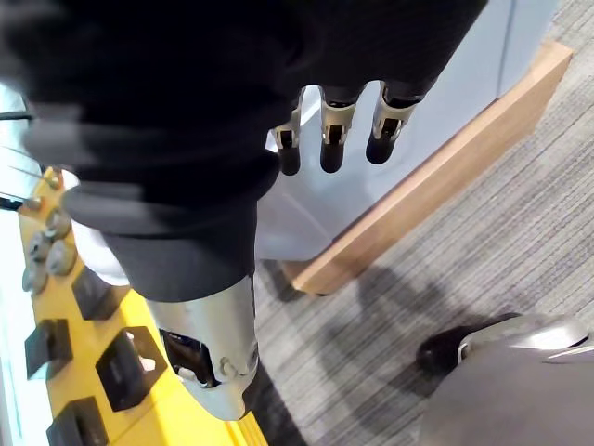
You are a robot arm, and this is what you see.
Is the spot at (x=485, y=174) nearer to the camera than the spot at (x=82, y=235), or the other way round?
The spot at (x=82, y=235) is the nearer one.
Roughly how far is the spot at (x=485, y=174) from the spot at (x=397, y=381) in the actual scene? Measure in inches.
Looks like 17.0 inches.
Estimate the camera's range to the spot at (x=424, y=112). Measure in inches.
Somewhere near 11.5 inches.
